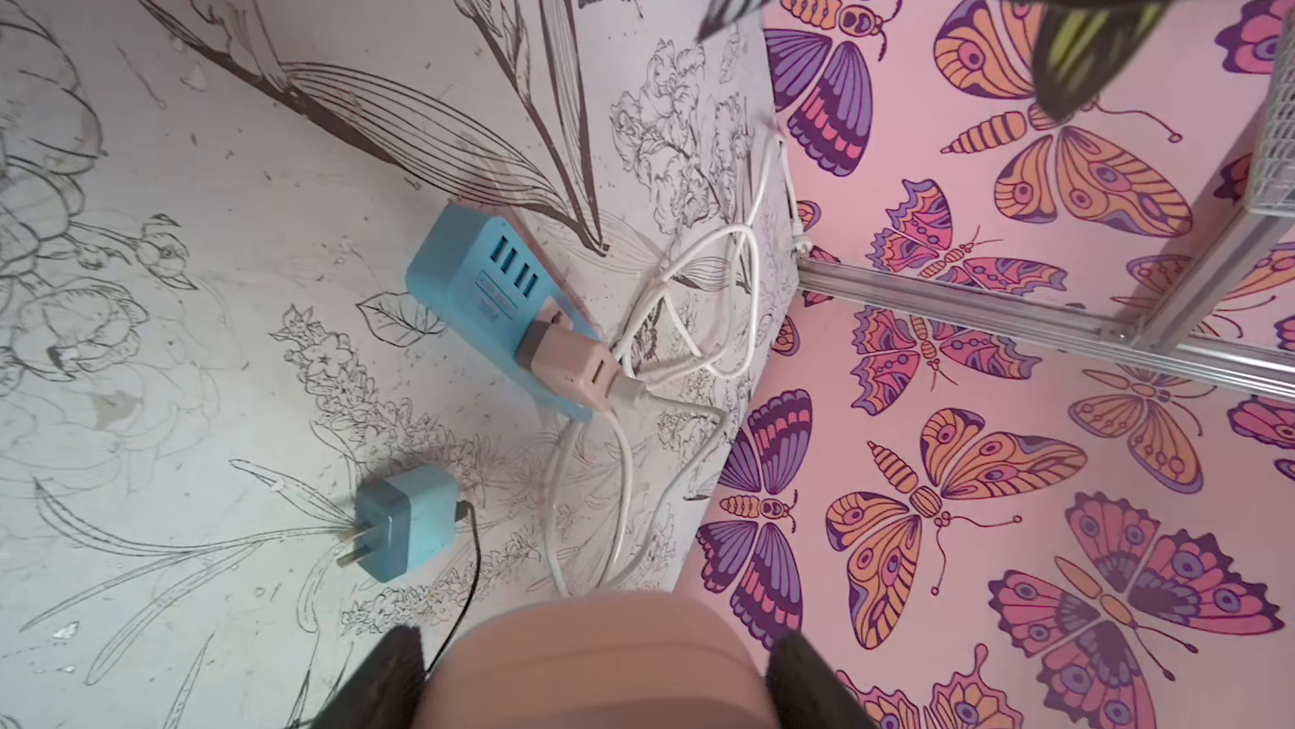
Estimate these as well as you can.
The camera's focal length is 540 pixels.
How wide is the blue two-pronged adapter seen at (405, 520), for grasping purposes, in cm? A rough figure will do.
My estimate is 5 cm.
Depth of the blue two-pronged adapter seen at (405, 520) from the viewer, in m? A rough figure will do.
I'd estimate 0.26 m.
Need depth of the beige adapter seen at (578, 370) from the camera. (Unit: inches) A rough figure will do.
11 in.
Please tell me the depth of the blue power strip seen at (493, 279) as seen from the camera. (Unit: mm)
Around 265 mm.
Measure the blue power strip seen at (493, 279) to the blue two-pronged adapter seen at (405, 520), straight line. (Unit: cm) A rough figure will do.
The distance is about 12 cm.
